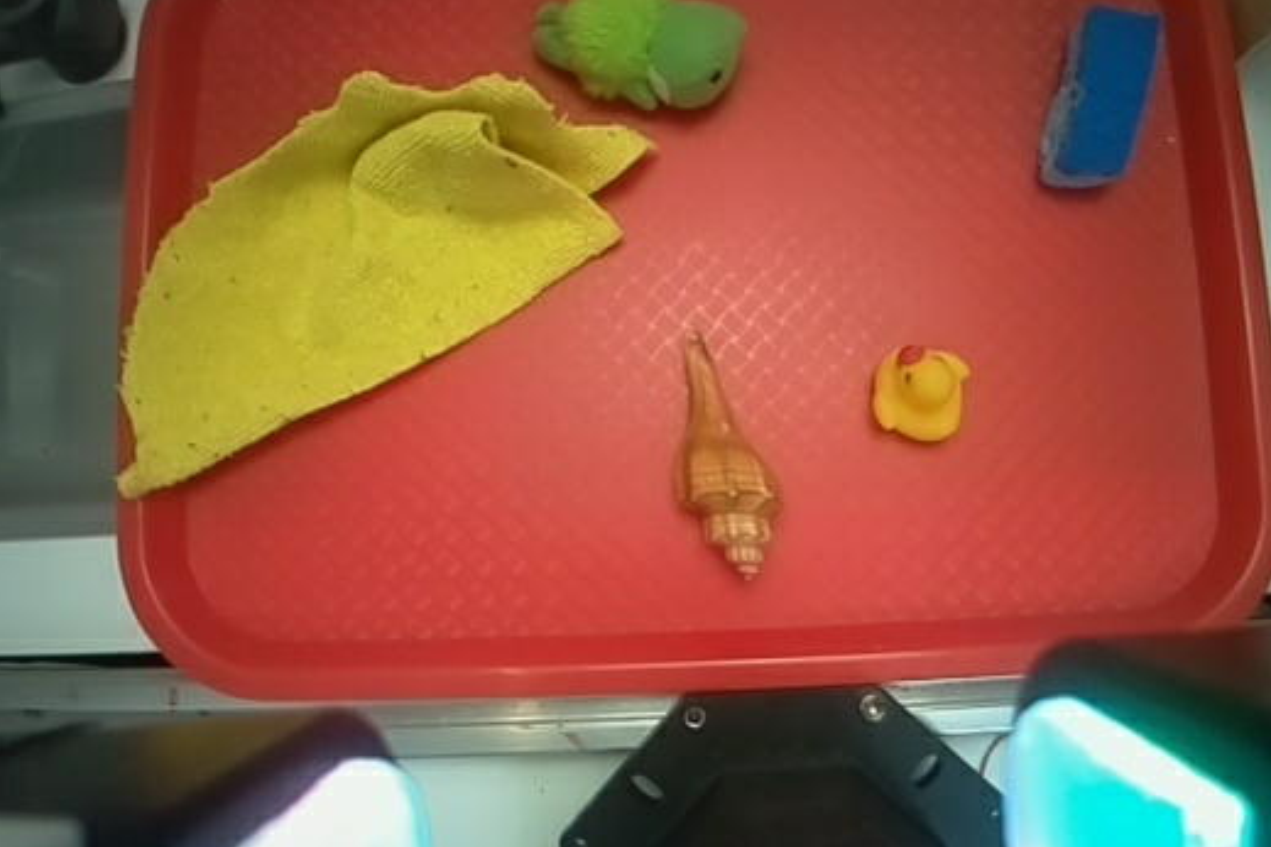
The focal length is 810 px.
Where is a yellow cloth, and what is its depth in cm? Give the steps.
Pixel: (351, 268)
Endpoints: (282, 139), (413, 368)
Apparent size = √((413 - 282)² + (368 - 139)²) = 264 px
Physical size ≈ 8.6 cm
Depth = focal length · physical size / apparent size = 810 · 8.6 / 264 = 26.4 cm
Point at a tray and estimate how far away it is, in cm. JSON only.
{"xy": [716, 608], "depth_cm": 28.2}
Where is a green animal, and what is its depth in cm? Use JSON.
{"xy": [635, 40], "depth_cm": 26.9}
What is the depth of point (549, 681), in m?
0.27
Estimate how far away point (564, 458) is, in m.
0.28
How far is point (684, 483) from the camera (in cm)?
27.2
